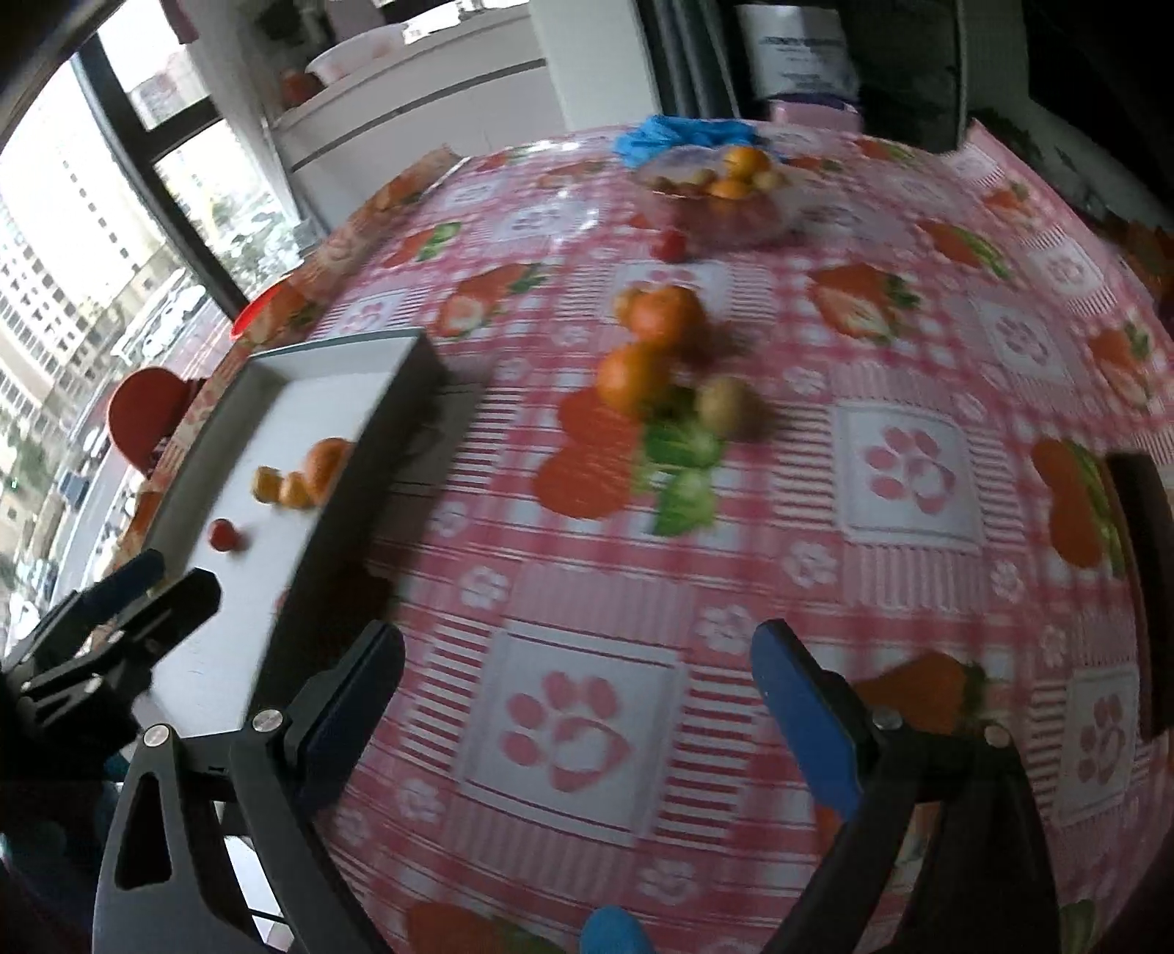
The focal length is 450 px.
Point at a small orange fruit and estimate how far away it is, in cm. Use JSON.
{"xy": [633, 379], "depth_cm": 18.2}
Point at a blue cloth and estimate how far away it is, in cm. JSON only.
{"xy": [658, 133], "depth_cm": 36.3}
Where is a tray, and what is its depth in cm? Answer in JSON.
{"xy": [365, 389], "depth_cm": 27.1}
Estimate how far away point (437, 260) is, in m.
0.353
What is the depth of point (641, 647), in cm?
15.5
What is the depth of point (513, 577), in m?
0.182
